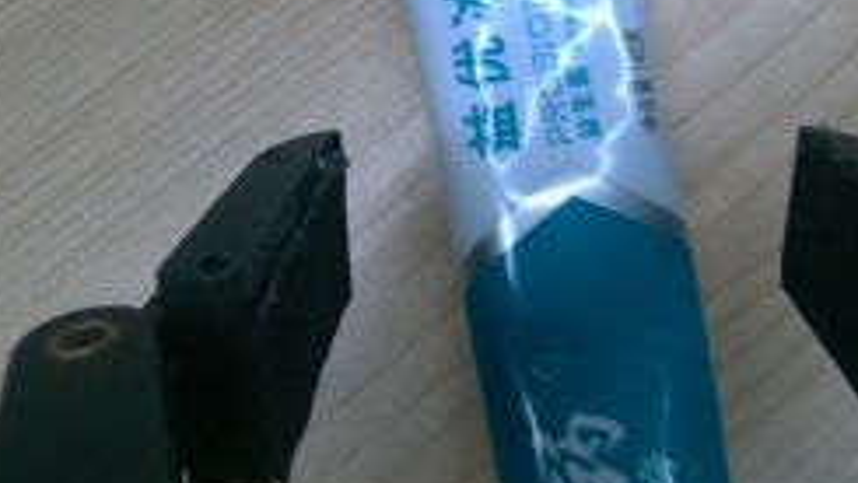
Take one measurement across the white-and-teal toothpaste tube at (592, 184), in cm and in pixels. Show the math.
Real span ≈ 3.4 cm
Edge pixels: (450, 206), (671, 173)
Apparent span = √((671 − 450)² + (206 − 173)²) = 223 px
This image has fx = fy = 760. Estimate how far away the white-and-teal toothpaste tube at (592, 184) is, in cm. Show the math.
Distance = focal length × real span ÷ apparent span = 760 × 3.4 ÷ 223 = 11.6 cm
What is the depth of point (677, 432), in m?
0.105
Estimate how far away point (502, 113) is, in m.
0.115
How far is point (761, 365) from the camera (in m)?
0.126
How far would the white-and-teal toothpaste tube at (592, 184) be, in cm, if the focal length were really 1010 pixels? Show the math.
Distance = focal length × real span ÷ apparent span = 1010 × 3.4 ÷ 223 = 15.4 cm
